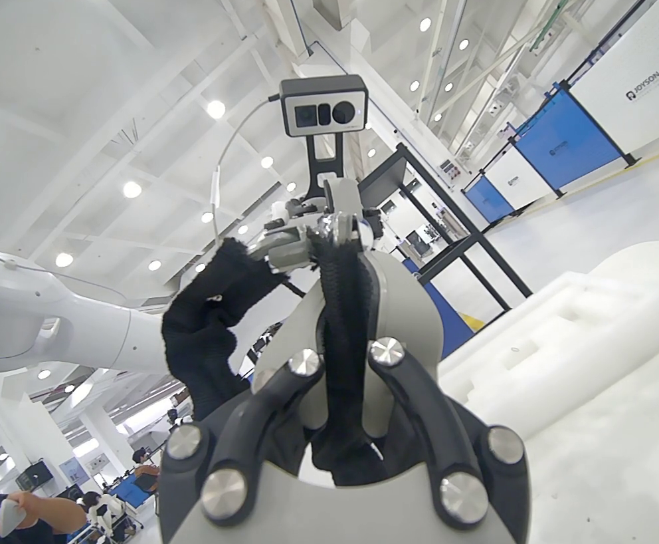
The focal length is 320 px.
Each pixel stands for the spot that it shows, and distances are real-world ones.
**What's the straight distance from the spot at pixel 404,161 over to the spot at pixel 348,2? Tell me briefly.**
Around 4.45 m, point to point.

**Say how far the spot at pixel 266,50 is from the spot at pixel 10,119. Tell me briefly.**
3.21 m or so.

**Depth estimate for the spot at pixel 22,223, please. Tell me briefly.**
About 4.34 m.

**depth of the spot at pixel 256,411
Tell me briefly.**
Looks like 0.08 m.

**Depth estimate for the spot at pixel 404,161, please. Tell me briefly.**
0.95 m.

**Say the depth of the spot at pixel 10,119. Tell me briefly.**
3.61 m or so.

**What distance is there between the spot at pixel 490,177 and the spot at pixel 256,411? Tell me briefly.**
Around 5.08 m, point to point.

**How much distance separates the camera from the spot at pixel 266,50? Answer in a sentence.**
The camera is 4.58 m from the spot at pixel 266,50.

